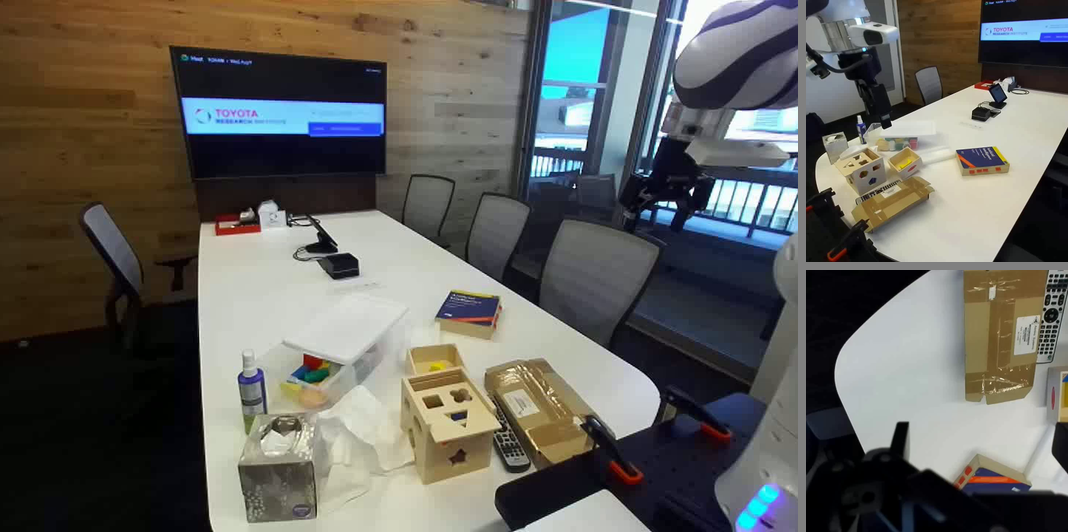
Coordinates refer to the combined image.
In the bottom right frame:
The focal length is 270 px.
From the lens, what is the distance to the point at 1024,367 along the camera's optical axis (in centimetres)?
57.5

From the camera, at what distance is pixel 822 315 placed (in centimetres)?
132.9

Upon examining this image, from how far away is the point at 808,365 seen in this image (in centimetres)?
144.0

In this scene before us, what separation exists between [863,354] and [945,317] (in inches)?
7.62

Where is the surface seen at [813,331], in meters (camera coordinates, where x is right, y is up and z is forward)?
(-0.634, 0.359, 1.361)

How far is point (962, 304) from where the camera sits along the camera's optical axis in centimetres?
55.1

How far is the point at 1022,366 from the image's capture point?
1.882ft

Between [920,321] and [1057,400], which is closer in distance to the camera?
[920,321]

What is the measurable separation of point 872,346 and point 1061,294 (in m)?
0.403

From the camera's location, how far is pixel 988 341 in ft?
1.754

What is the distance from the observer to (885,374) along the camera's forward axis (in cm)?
61.3

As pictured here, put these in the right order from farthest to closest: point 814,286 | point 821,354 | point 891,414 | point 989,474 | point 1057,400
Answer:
point 821,354 > point 814,286 > point 989,474 > point 891,414 > point 1057,400

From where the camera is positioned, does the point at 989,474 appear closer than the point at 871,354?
No

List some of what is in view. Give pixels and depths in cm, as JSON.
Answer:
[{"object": "flattened cardboard box", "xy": [1003, 342], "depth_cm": 54.2}, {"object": "remote", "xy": [1054, 317], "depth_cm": 56.5}]

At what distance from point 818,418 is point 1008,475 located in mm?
1003

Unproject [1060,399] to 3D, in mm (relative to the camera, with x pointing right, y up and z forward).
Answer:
(271, 4, 596)

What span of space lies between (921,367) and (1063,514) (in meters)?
0.542

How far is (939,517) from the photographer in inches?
3.11
